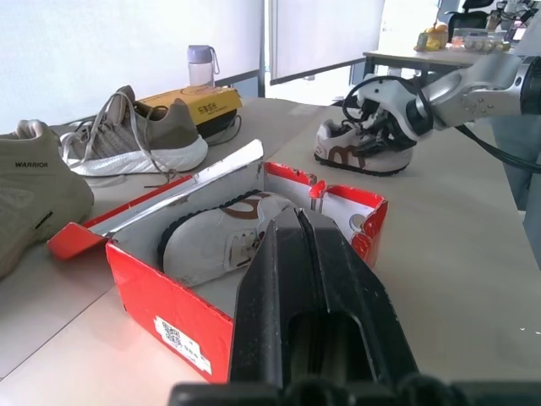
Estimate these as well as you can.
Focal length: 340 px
For this image, determine the depth of the surface at (254, 145). (in centimeters) Answer: 36.2 centimetres
depth of the surface at (530, 360)
(in centimeters) Answer: 24.7 centimetres
Which has more distance from the camera: the surface at (310, 188) or the surface at (148, 321)? Answer: the surface at (310, 188)
Distance, the surface at (127, 322) to the surface at (310, 188)? (in centimeters) Answer: 20.9 centimetres
